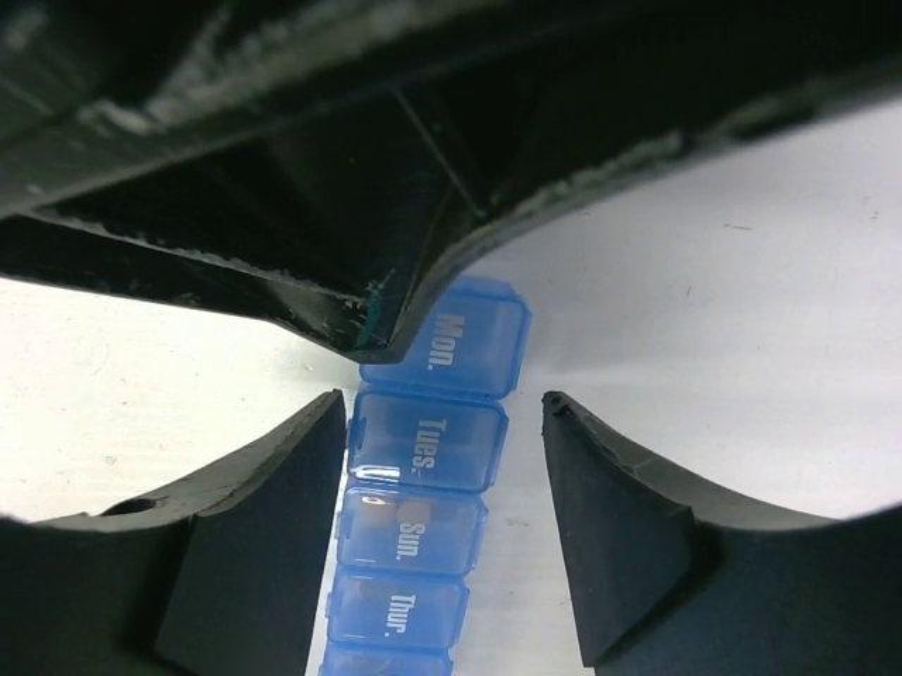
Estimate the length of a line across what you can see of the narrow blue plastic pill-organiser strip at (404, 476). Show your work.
Actual span ≈ 3.5 cm
Endpoints: (348, 464), (477, 493)
Apparent span = √((477 − 348)² + (493 − 464)²) = 132 px
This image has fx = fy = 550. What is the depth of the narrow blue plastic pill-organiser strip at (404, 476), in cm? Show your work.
Depth = focal length × actual span / apparent span = 550 × 3.5 / 132 = 14.6 cm
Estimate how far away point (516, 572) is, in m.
0.184
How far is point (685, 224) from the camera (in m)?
0.149
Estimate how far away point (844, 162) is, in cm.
14.6
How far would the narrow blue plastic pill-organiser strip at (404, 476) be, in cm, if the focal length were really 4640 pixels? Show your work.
Depth = focal length × actual span / apparent span = 4640 × 3.5 / 132 = 123.0 cm
